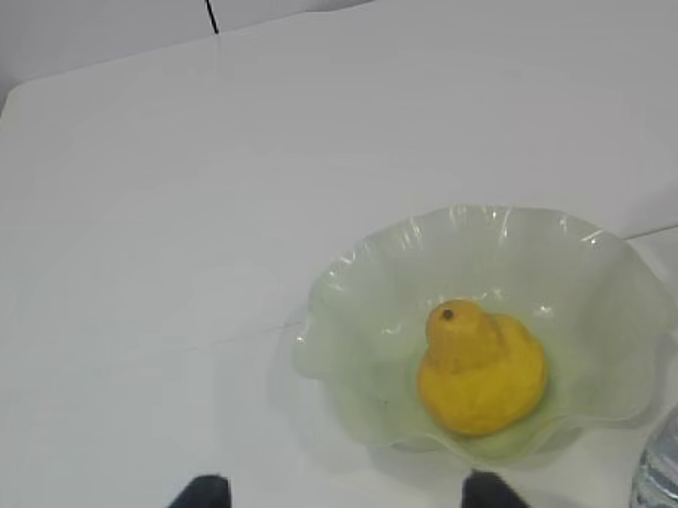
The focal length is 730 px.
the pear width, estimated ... 2.7 inches
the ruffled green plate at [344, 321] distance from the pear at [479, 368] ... 4.6 inches
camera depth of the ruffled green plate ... 19.2 inches
